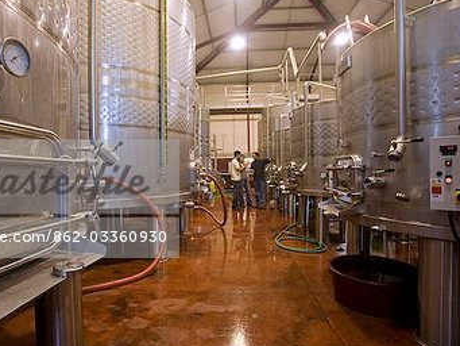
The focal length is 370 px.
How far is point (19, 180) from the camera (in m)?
1.747
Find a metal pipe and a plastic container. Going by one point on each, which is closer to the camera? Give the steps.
Metal pipe: pixel (441, 295), depth ~ 209.5 cm
Plastic container: pixel (375, 285), depth ~ 246.6 cm
Compare the depths: 209.5 < 246.6
Closer: metal pipe
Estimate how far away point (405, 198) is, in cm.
218.6
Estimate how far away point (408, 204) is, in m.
2.207
